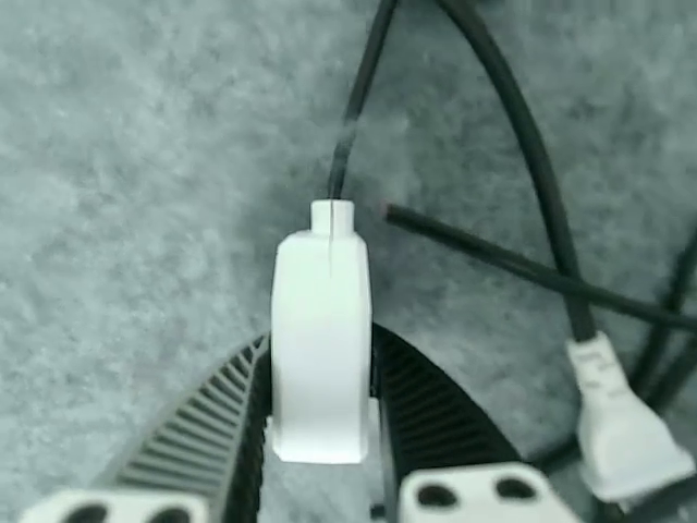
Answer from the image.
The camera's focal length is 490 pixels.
Taking 10 centimetres as the threshold, is the carpet seen at 120,165 beyond it from the camera? Yes or no?

yes

What's the depth of the spot at pixel 429,216 in this frame? Give it in centimetres.

12.3 centimetres

What's the camera depth reading for the spot at pixel 671,463? Give it in centimetres.

12.1 centimetres

